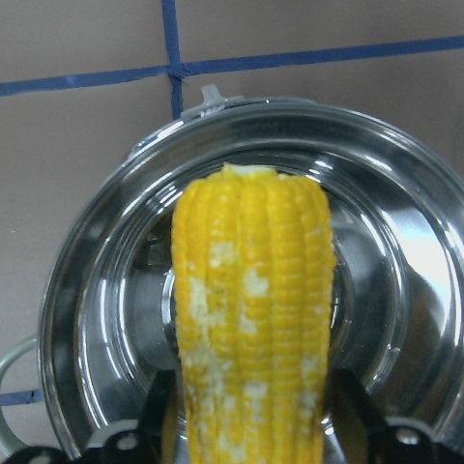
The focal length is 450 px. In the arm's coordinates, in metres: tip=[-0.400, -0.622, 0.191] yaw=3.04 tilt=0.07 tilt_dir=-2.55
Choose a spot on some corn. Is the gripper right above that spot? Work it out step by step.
Corn: at (254, 258)
Where the gripper would land: (252, 394)
Offset right in the picture ≈ -0.002 m
Offset up in the picture ≈ 0.051 m
Picture right, in the arm's axes = (cos(yaw), sin(yaw)) = (cos(3.04), sin(3.04)) = (-0.995, 0.101)
Picture up, in the arm's axes = (-sin(yaw), cos(yaw)) = (-0.101, -0.995)
Move = offset right × picture right + offset up × picture up = -0.002 × (-0.995, 0.101) + 0.051 × (-0.101, -0.995) = (-0.003, -0.051) m
Goal = tip + move = (-0.400, -0.622) + (-0.003, -0.051) = (-0.403, -0.673) m
Length of the move = √((-0.003)² + (-0.051)²) = 0.051 m
Lined up (within 0.02 m)? 0.051 ≥ 0.02, so no
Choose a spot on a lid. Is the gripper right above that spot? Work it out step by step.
Lid: at (413, 333)
Where the gripper would land: (252, 394)
Offset right in the picture ≈ 0.115 m
Offset up in the picture ≈ -0.013 m, after correcting for the viewing angle (in raw pixels, the point is above the landing spot)
Picture right, in the arm's axes = (cos(yaw), sin(yaw)) = (cos(3.04), sin(3.04)) = (-0.995, 0.101)
Picture up, in the arm's axes = (-sin(yaw), cos(yaw)) = (-0.101, -0.995)
Move = offset right × picture right + offset up × picture up = 0.115 × (-0.995, 0.101) + (-0.013) × (-0.101, -0.995) = (-0.113, 0.025) m
Goal = tip + move = (-0.400, -0.622) + (-0.113, 0.025) = (-0.513, -0.597) m
Length of the move = √((-0.113)² + 0.025²) = 0.116 m
Lined up (within 0.02 m)? 0.116 ≥ 0.02, so no
